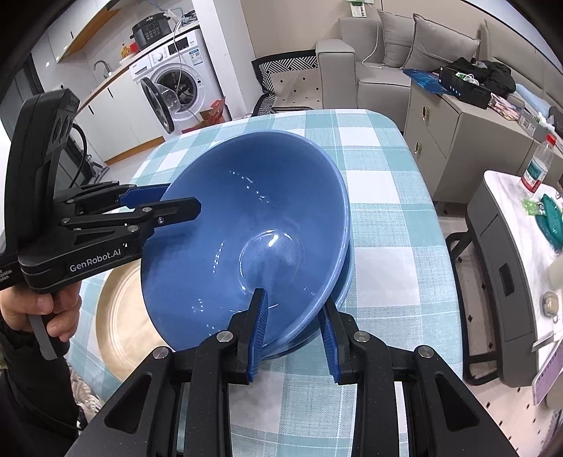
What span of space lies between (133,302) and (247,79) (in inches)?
61.46

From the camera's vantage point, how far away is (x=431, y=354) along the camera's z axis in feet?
0.197

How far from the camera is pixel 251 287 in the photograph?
0.188 meters

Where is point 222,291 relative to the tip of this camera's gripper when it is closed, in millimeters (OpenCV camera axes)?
(-64, 7, 55)

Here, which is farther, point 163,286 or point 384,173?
point 384,173

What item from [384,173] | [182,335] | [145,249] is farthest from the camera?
[384,173]

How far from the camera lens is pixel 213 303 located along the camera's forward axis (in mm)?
174

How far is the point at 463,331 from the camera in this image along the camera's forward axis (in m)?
0.489

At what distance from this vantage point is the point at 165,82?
95.6 cm

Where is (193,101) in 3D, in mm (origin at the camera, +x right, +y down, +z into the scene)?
(-673, -967, 1119)

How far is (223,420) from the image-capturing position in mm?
43

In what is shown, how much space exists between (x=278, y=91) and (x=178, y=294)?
6.268ft

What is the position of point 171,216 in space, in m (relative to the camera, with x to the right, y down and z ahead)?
(-0.086, -0.020, 0.137)

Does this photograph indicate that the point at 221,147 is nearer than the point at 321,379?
Yes

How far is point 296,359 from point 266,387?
0.146 feet

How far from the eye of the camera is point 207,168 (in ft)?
0.573

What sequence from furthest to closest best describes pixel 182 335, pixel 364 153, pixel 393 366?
pixel 364 153 → pixel 182 335 → pixel 393 366

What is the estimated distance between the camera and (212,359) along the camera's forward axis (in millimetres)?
64

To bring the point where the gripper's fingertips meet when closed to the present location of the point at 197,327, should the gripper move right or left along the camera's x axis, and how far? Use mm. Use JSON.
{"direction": "left", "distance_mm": 74}

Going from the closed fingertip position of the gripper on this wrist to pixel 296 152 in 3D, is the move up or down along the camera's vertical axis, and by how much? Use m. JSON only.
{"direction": "up", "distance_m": 0.103}

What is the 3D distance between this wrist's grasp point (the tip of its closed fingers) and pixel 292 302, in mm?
26

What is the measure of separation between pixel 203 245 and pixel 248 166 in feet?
0.270

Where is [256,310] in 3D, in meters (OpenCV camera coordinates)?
(-0.017, 0.032, 0.098)

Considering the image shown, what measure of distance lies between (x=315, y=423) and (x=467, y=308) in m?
0.696

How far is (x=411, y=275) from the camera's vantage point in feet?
0.738

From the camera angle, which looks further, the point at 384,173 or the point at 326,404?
the point at 384,173

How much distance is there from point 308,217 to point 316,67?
1.788 meters
